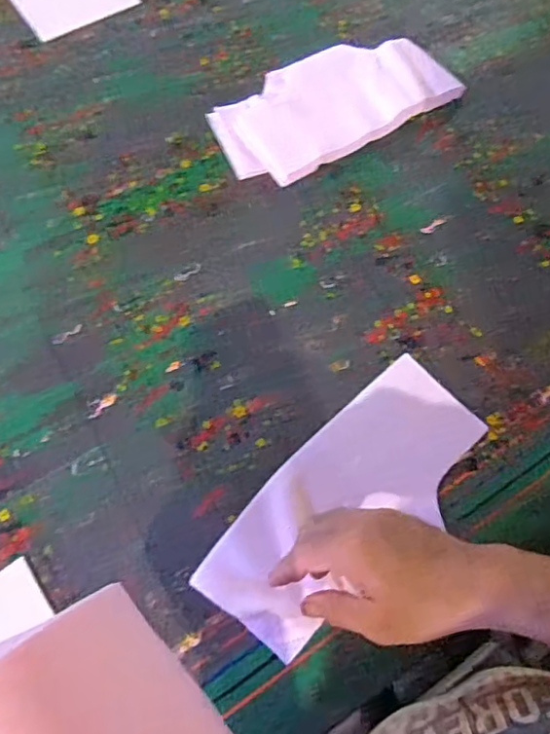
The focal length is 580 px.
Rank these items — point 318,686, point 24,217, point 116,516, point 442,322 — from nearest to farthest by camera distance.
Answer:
point 318,686 → point 116,516 → point 442,322 → point 24,217

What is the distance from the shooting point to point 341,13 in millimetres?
885

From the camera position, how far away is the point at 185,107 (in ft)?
2.656

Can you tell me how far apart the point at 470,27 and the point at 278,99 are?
0.351 meters

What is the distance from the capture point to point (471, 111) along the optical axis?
801 mm

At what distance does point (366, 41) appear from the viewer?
2.737ft

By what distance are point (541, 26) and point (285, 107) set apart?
1.482 feet

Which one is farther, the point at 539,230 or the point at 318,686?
the point at 539,230

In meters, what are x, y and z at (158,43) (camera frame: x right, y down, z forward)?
(-0.173, -0.486, 0.864)

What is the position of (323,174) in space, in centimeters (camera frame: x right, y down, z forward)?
(6.6, -25.6, 75.6)

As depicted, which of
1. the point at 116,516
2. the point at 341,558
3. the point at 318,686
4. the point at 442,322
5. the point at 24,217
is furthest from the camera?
the point at 24,217

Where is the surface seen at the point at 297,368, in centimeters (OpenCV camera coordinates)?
(2.7, 0.1, 65.8)

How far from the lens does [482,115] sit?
794 mm

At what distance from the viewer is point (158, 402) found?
0.648 meters

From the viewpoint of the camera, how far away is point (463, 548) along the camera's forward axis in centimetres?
40.8

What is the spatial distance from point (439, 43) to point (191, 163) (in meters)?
0.443

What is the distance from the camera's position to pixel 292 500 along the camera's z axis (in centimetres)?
59.3

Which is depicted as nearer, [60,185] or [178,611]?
[178,611]

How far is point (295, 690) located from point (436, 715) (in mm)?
162

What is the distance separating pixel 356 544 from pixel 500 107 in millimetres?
681

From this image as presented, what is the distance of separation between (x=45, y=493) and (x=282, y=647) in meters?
0.281

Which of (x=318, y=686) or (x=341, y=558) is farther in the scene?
(x=318, y=686)

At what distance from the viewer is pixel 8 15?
0.884 m
